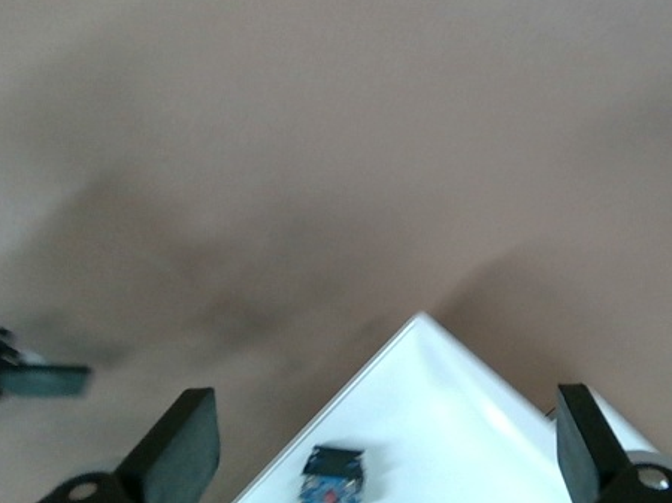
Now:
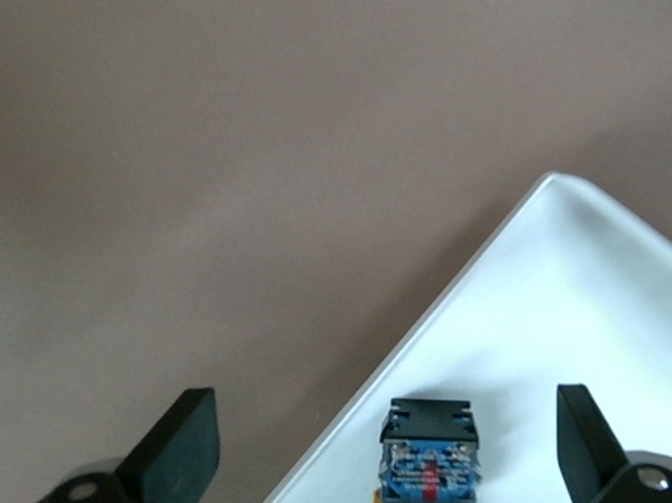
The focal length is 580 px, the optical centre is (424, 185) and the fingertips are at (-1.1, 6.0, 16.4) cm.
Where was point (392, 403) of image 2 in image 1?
[313, 449]
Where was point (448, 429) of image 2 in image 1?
[343, 470]
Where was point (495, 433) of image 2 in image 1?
[378, 472]
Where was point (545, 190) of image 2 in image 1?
[412, 328]
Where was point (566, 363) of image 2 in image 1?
[423, 432]
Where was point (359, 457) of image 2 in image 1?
[289, 482]
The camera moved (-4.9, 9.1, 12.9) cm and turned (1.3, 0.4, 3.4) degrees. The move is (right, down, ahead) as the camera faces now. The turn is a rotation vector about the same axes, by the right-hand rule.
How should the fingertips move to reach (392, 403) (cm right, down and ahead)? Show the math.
In image 1: (313, 449)
Lens distortion: small
Corrected for the turn = (313, 449) rotated by (-1.3, -0.4, -3.4) degrees = (324, 472)
Disparity in y = 472 - 403 = 69 px
Pixels from centre = 472 - 185 = 287 px
Depth = (focal length * move down - pixels from centre * move ahead) / disparity = (580 * 9.1 - 287 * 12.9) / 69 = (5278 - 3702.3) / 69 = 1575.7 / 69 = 22.8 cm
Right of the camera = (x - centre x) * depth / focal length = (392 - 424) * 22.8 / 580 = -1.3 cm
Down from the camera = (y - centre y) * depth / focal length = (403 - 185) * 22.8 / 580 = 8.6 cm
From the fingertips = (right, down, depth) - fingertips = (-1.3, 8.6, 22.8) - (-1.1, 6.0, 16.4) = (-0.2, 2.6, 6.4) cm
Between the fingers? no
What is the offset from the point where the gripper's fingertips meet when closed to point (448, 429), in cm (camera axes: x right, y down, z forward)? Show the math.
In image 1: (343, 470)
Lens distortion: small
Corrected for the turn = (343, 470) rotated by (-1.3, -0.4, -3.4) degrees = (356, 491)
Disparity in x = 356 - 448 = -92 px
Pixels from centre = 356 - 424 = -68 px
Depth = (focal length * move right - pixels from centre * move ahead) / disparity = (580 * (-4.9) - (-68) * 12.9) / (-92) = (-2842 - (-877.2)) / (-92) = -1964.8 / (-92) = 21.4 cm
Right of the camera = (x - centre x) * depth / focal length = (448 - 424) * 21.4 / 580 = 0.9 cm
Down from the camera = (y - centre y) * depth / focal length = (429 - 185) * 21.4 / 580 = 9.0 cm
From the fingertips = (right, down, depth) - fingertips = (0.9, 9.0, 21.4) - (-1.1, 6.0, 16.4) = (2.0, 3.0, 5.0) cm
Between the fingers? no
